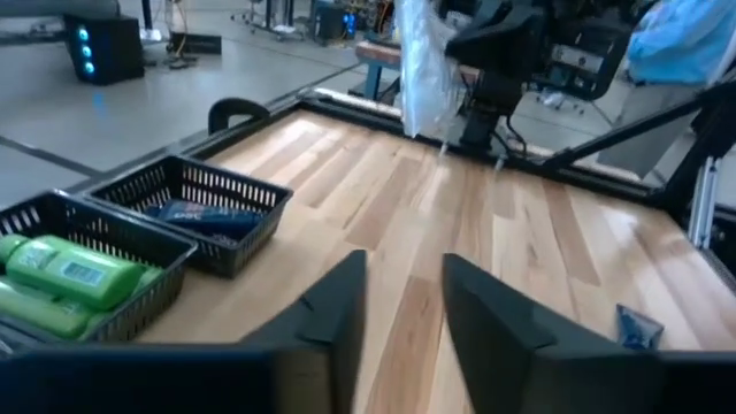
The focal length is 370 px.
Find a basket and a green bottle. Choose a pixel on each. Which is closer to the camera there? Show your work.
Basket: at (177, 177), depth: about 41.5 cm
Green bottle: at (52, 265), depth: about 26.0 cm
Depths: 26.0 < 41.5
Closer to the camera: green bottle
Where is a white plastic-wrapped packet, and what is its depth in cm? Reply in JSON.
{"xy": [430, 90], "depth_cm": 24.8}
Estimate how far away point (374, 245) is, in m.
0.43
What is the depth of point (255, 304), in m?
0.33
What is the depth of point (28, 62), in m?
3.15
